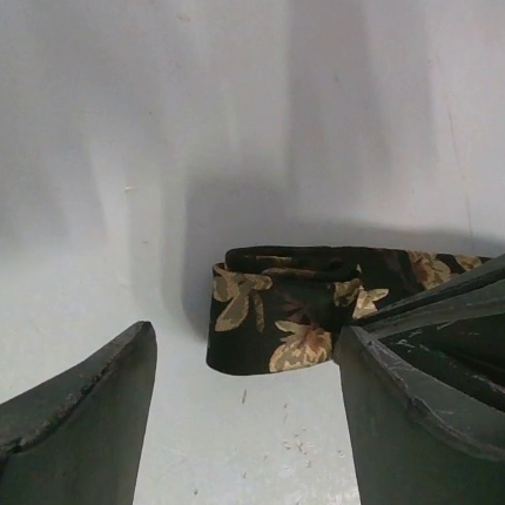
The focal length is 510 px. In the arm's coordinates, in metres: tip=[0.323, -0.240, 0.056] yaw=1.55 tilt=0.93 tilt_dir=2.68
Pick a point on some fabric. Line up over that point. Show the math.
Fabric: pixel (290, 291)
Where the gripper would land: (207, 323)
Gap right in the picture ≈ 0.025 m
Gap up in the picture ≈ 0.011 m
Picture right, in the arm's axes = (cos(yaw), sin(yaw)) = (cos(1.55), sin(1.55)) = (0.021, 1.000)
Picture up, in the arm's axes = (-sin(yaw), cos(yaw)) = (-1.000, 0.021)
Move = gap right × picture right + gap up × picture up = 0.025 × (0.021, 1.000) + 0.011 × (-1.000, 0.021) = (-0.010, 0.025) m
New position = tip + move = (0.323, -0.240) + (-0.010, 0.025) = (0.313, -0.215) m
Length of the move = √((-0.010)² + 0.025²) = 0.027 m
Lined up before the move (within 0.02 m)? 0.027 ≥ 0.02, so no
